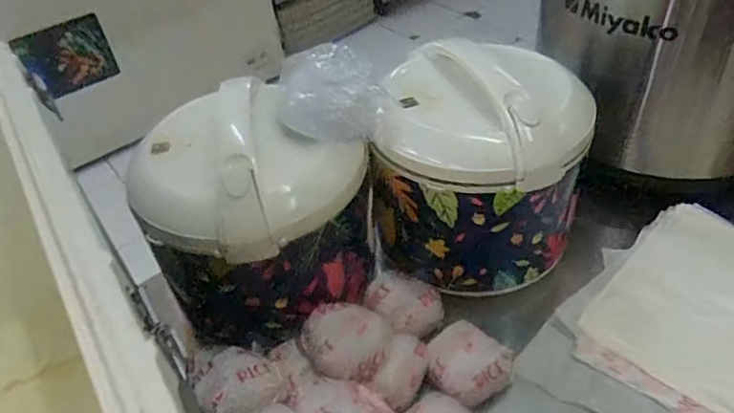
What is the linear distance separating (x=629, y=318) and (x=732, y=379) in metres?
0.111

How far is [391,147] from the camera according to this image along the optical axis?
567 millimetres

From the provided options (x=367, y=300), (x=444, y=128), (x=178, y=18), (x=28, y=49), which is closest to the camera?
(x=444, y=128)

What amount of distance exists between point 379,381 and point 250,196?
9.52 inches

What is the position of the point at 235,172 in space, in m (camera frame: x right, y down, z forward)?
(-0.118, -0.030, 0.505)

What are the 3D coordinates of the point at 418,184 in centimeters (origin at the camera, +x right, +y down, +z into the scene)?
(5.2, -2.2, 57.7)

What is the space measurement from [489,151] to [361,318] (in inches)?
8.39

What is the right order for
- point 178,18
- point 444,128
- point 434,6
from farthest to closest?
point 434,6 → point 178,18 → point 444,128

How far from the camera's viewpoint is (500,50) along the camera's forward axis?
63.8 centimetres

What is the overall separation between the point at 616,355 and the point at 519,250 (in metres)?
0.154

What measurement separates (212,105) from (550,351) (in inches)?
18.16

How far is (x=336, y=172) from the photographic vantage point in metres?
0.585

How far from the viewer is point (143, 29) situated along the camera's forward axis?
2.172 meters

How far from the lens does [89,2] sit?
2015mm

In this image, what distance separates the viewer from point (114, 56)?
2131mm

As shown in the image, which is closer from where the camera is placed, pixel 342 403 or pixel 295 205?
pixel 342 403

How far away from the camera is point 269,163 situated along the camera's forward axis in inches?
23.16

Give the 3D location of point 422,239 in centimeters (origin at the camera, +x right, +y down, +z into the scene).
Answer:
(6.2, 3.6, 62.1)

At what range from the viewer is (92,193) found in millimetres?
2074

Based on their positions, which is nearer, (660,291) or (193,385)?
(193,385)

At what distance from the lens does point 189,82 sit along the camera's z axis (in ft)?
7.754

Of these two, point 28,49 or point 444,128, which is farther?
point 28,49

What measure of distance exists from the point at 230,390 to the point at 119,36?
1.967 m
